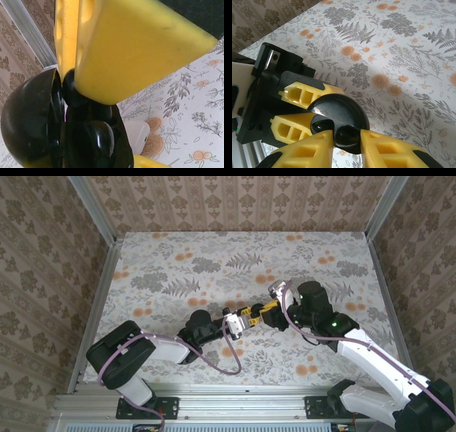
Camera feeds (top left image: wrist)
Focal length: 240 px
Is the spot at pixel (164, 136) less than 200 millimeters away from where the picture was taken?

no

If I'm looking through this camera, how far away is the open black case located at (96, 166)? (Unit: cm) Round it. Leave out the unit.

6

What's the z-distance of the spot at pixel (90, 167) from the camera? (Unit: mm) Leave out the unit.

64

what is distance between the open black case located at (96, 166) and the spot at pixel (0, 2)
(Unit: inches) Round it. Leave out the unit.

31

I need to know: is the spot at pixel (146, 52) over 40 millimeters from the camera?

yes

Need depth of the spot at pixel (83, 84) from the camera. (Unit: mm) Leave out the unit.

75

